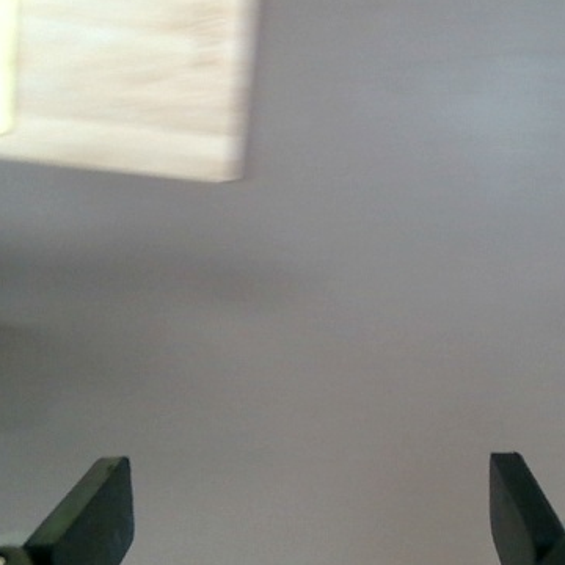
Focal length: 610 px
(1) How far in front of the end effector tip, along its axis, is the cutting board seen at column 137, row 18 in inches? Digits only.
Solution: 12.7
(2) Left/right offset of the cutting board with respect to the end effector in inches? Digits only. Positive means left.
Solution: 5.9
(3) Check the wrist cam and decide if the hand goes up or down to aim at the cutting board.
Solution: up
